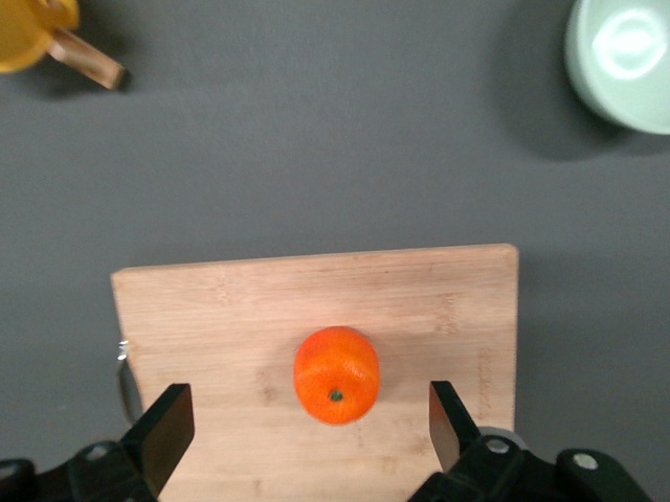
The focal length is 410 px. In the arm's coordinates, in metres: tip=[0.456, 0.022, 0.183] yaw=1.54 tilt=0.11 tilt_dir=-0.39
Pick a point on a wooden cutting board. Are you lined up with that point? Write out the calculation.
Wooden cutting board: pixel (222, 326)
Spot straight below the gripper: (333, 291)
Offset right in the image ~ -0.094 m
Offset up in the image ~ -0.029 m
Image right, in the arm's axes = (cos(yaw), sin(yaw)) = (cos(1.54), sin(1.54)) = (0.031, 1.000)
Image up, in the arm's axes = (-sin(yaw), cos(yaw)) = (-1.000, 0.031)
Move = offset right * image right + offset up * image up = -0.094 * (0.031, 1.000) + (-0.029) * (-1.000, 0.031) = (0.026, -0.095) m
New position = tip + move = (0.456, 0.022) + (0.026, -0.095) = (0.482, -0.073) m
Length of the move = sqrt(0.026**2 + (-0.095)**2) = 0.098 m
Lined up (within 0.02 m)? 0.098 >= 0.02, so no
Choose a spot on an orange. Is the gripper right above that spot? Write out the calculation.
Orange: pixel (336, 368)
Spot straight below the gripper: (333, 291)
Offset right in the image ~ 0.003 m
Offset up in the image ~ -0.042 m
Image right, in the arm's axes = (cos(yaw), sin(yaw)) = (cos(1.54), sin(1.54)) = (0.031, 1.000)
Image up, in the arm's axes = (-sin(yaw), cos(yaw)) = (-1.000, 0.031)
Move = offset right * image right + offset up * image up = 0.003 * (0.031, 1.000) + (-0.042) * (-1.000, 0.031) = (0.042, 0.002) m
New position = tip + move = (0.456, 0.022) + (0.042, 0.002) = (0.498, 0.024) m
Length of the move = sqrt(0.042**2 + 0.002**2) = 0.042 m
Lined up (within 0.02 m)? 0.042 >= 0.02, so no
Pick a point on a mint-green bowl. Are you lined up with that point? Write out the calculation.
Mint-green bowl: pixel (618, 39)
Spot straight below the gripper: (333, 291)
Offset right in the image ~ 0.206 m
Offset up in the image ~ 0.186 m
Image right, in the arm's axes = (cos(yaw), sin(yaw)) = (cos(1.54), sin(1.54)) = (0.031, 1.000)
Image up, in the arm's axes = (-sin(yaw), cos(yaw)) = (-1.000, 0.031)
Move = offset right * image right + offset up * image up = 0.206 * (0.031, 1.000) + 0.186 * (-1.000, 0.031) = (-0.180, 0.212) m
New position = tip + move = (0.456, 0.022) + (-0.180, 0.212) = (0.276, 0.234) m
Length of the move = sqrt((-0.180)**2 + 0.212**2) = 0.278 m
Lined up (within 0.02 m)? 0.278 >= 0.02, so no
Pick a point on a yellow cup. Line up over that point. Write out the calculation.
Yellow cup: pixel (28, 21)
Spot straight below the gripper: (333, 291)
Offset right in the image ~ -0.182 m
Offset up in the image ~ 0.190 m
Image right, in the arm's axes = (cos(yaw), sin(yaw)) = (cos(1.54), sin(1.54)) = (0.031, 1.000)
Image up, in the arm's axes = (-sin(yaw), cos(yaw)) = (-1.000, 0.031)
Move = offset right * image right + offset up * image up = -0.182 * (0.031, 1.000) + 0.190 * (-1.000, 0.031) = (-0.196, -0.176) m
New position = tip + move = (0.456, 0.022) + (-0.196, -0.176) = (0.260, -0.154) m
Length of the move = sqrt((-0.196)**2 + (-0.176)**2) = 0.263 m
Lined up before the move (within 0.02 m)? 0.263 >= 0.02, so no
